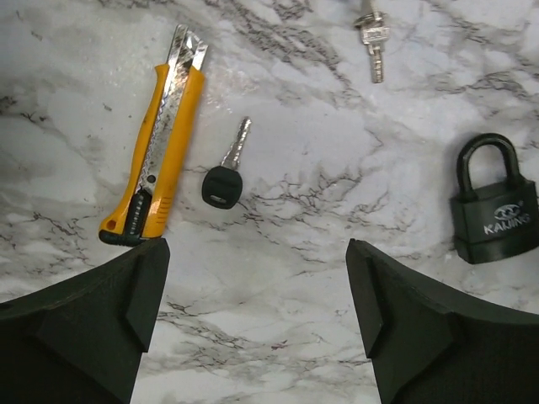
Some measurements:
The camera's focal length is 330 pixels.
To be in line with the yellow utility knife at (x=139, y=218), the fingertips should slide 3.1 inches left.
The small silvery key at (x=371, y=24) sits 6.3 inches from the gripper's fingertips.
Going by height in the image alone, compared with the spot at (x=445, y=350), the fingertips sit higher.
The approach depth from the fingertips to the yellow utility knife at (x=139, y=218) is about 1.9 inches.
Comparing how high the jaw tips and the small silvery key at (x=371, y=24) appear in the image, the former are lower.
